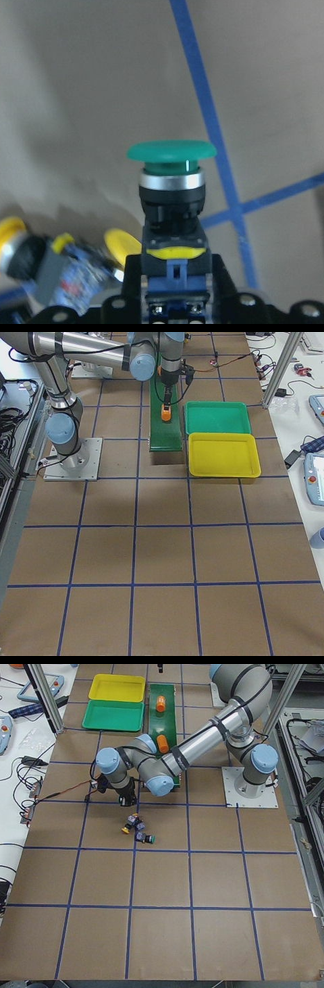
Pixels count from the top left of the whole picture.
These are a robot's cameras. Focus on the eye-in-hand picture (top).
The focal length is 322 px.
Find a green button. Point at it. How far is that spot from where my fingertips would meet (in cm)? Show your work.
Where the fingertips would meet: pixel (172, 274), depth ≈ 16.0 cm
Green button: pixel (172, 152), depth ≈ 13.0 cm
Forward = object depth - fingertip depth = 13.0 - 16.0 = -3.0 cm
Right of the fingertips ≈ -0.2 cm
Down from the fingertips ≈ -6.0 cm
Distance = √(forward² + right² + down²) = √((-3.0)² + (-0.2)² + (-6.0)²) = 6.7 cm
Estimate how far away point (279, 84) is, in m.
0.228
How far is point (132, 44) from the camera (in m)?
0.204
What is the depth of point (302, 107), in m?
0.235
